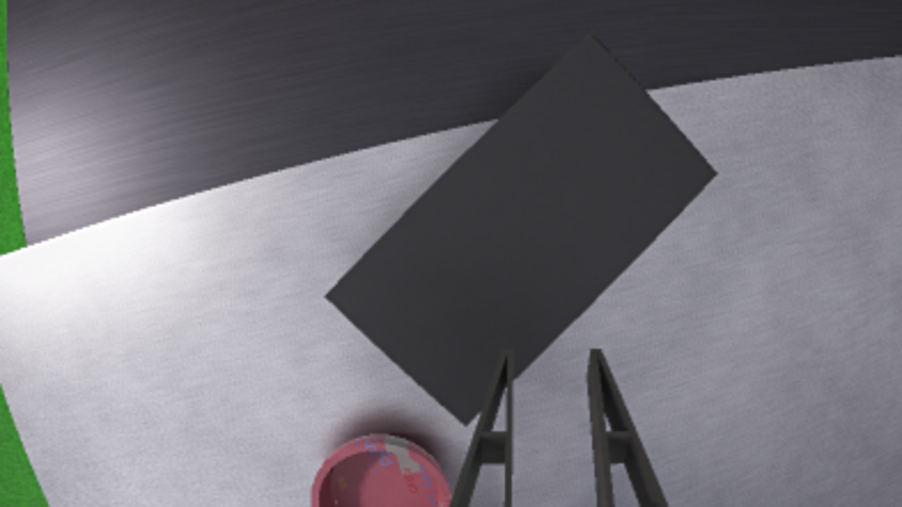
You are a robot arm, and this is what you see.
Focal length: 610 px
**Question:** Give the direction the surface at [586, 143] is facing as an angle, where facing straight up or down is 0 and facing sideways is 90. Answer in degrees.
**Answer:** Approx. 0°.

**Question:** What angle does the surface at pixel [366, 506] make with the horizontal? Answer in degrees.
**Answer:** Approx. 0°.

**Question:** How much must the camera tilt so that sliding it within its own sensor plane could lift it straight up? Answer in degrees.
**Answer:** Approx. 83°.

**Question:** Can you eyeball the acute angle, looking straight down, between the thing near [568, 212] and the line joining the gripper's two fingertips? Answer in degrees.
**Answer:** Approx. 45°.

